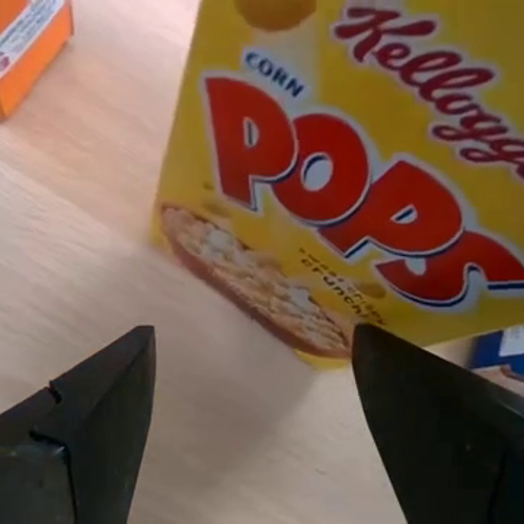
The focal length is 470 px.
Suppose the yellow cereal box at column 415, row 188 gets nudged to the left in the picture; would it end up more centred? yes
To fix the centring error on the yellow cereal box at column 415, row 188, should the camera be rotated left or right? right
